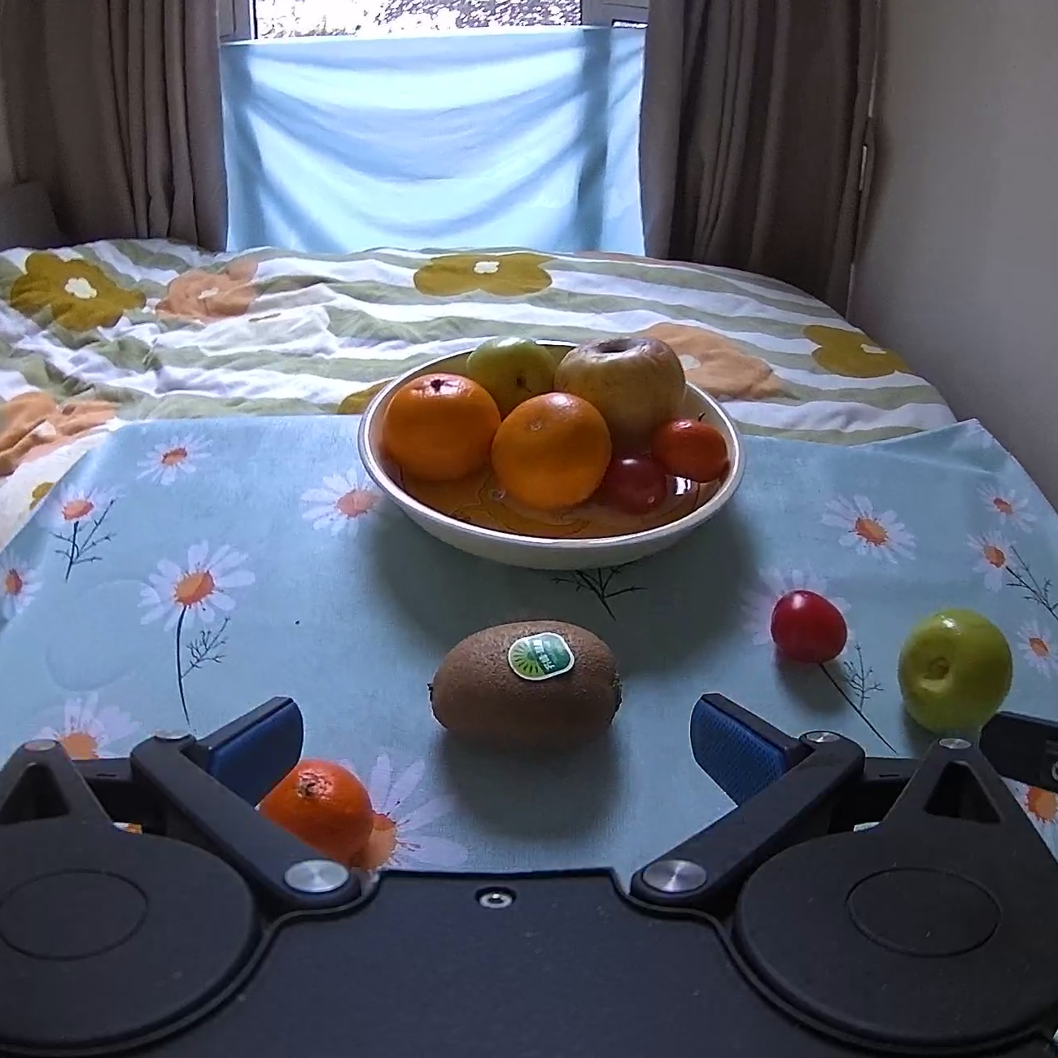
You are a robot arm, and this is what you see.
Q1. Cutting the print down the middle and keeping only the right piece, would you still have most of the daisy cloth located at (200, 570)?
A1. no

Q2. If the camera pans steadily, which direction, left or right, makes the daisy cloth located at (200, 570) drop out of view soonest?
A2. right

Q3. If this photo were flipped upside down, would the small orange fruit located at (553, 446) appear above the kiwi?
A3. no

